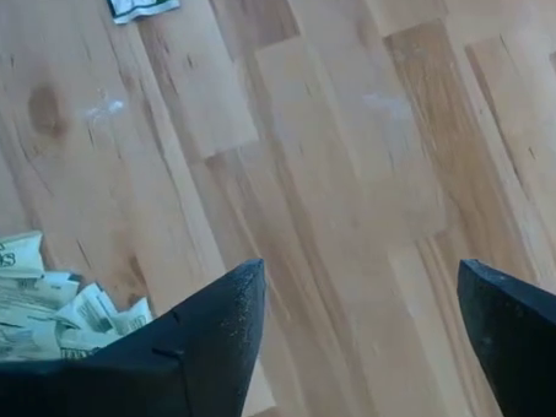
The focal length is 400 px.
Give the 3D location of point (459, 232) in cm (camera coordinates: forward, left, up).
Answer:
(21.6, -10.4, -1.4)

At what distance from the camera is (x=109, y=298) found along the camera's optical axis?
234 mm

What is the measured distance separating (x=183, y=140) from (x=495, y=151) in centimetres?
18.0

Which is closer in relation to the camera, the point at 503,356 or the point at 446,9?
the point at 503,356

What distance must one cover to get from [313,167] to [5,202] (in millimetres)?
175

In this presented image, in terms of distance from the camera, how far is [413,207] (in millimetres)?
220

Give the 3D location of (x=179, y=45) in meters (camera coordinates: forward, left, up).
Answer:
(0.239, 0.056, 0.095)

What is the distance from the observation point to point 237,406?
0.087 m

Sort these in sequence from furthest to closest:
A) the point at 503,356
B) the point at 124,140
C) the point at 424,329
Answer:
the point at 124,140, the point at 424,329, the point at 503,356

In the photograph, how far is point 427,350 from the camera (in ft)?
0.701

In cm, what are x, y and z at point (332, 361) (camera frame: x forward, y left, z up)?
(21.9, -3.0, -8.5)

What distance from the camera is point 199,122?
0.772 feet

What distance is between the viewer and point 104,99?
242 millimetres

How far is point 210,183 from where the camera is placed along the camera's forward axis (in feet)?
0.763

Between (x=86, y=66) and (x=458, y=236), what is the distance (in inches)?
9.28

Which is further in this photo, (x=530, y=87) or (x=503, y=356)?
(x=530, y=87)

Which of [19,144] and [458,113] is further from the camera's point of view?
[19,144]

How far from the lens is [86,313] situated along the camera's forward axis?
0.232 meters

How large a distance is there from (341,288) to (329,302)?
10mm

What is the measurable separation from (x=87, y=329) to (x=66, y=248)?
0.047 metres

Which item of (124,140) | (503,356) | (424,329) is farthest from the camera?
(124,140)

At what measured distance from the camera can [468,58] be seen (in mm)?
221

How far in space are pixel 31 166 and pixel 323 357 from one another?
0.647 ft
